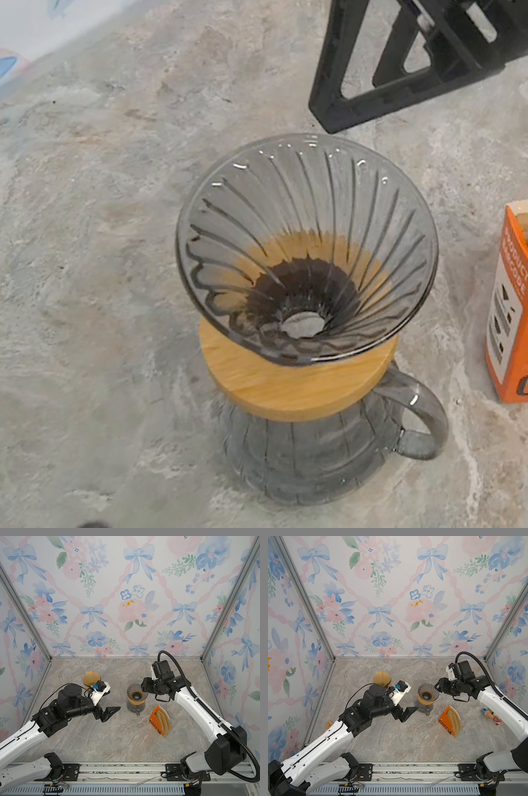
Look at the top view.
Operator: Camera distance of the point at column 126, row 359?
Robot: 18.1 inches.
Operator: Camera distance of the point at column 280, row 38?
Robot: 25.3 inches.
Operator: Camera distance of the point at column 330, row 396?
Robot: 11.9 inches.
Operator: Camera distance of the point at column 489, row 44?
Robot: 7.2 inches.
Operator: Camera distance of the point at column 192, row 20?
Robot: 26.5 inches.
